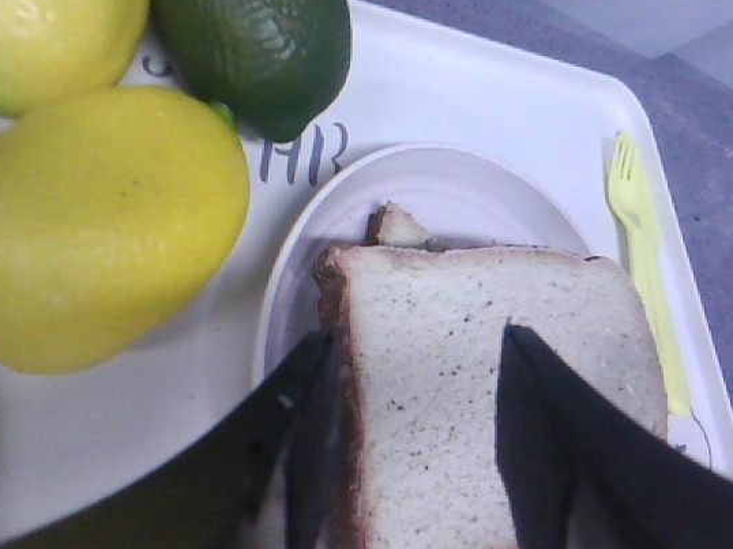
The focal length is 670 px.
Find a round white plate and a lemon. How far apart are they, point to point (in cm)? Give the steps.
Round white plate: at (473, 202), depth ≈ 32.1 cm
Lemon: at (115, 188), depth ≈ 16.0 cm
Gap in the image plane ≈ 9.9 cm
Depth gap = 32.1 − 16.0 = 16.1 cm
Total distance = √(gap in the image plane² + depth gap²) = √(9.9² + 16.1²) = 18.9 cm
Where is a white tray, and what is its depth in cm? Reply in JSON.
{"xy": [67, 440], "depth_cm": 19.1}
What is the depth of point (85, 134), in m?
0.163
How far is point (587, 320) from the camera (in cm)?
26.1
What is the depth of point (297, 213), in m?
0.262
